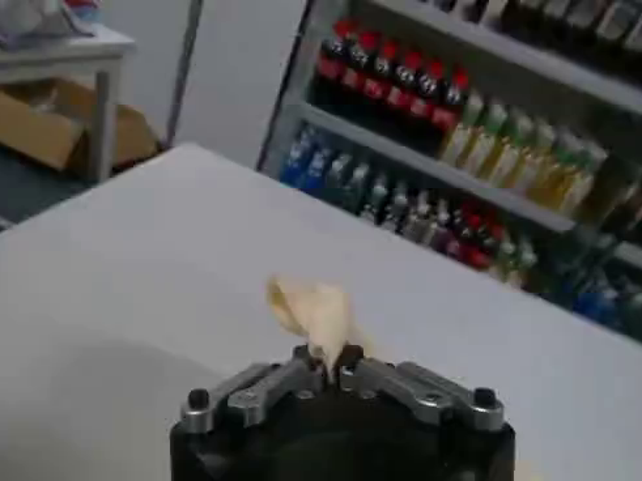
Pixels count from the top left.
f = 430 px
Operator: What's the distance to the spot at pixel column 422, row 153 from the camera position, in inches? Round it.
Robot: Approximately 50 in.
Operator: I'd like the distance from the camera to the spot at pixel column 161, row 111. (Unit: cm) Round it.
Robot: Approximately 207 cm.
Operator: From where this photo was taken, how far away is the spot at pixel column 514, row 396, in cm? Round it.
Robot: Approximately 40 cm.
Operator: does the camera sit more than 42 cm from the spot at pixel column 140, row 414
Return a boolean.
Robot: False
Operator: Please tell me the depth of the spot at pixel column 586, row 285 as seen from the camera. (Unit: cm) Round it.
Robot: Approximately 139 cm.
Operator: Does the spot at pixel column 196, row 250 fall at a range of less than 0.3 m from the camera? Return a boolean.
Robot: False
